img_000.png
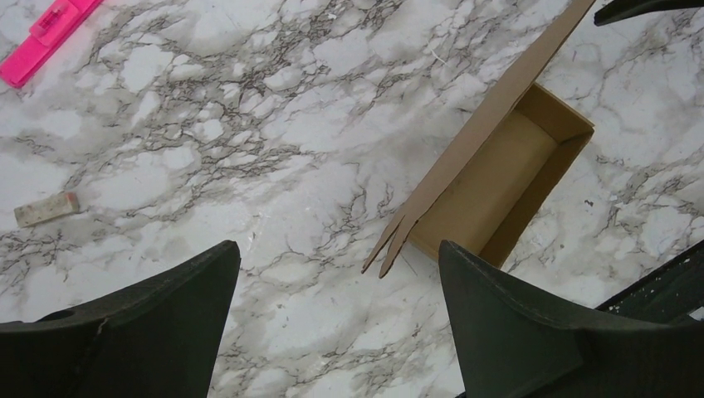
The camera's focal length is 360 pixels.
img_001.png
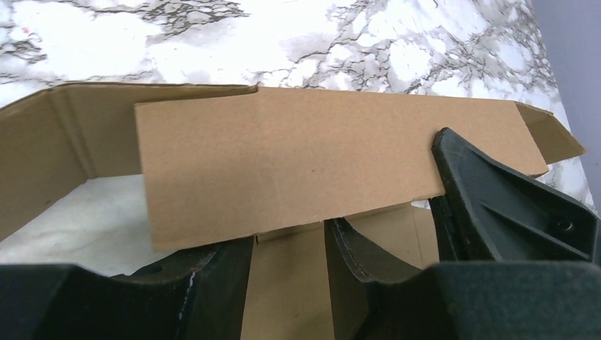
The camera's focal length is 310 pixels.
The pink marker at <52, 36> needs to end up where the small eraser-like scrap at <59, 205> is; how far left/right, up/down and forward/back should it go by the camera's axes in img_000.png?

15 mm right, 170 mm down, 9 mm back

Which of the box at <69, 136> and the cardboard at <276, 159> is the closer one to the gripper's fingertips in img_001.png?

the cardboard

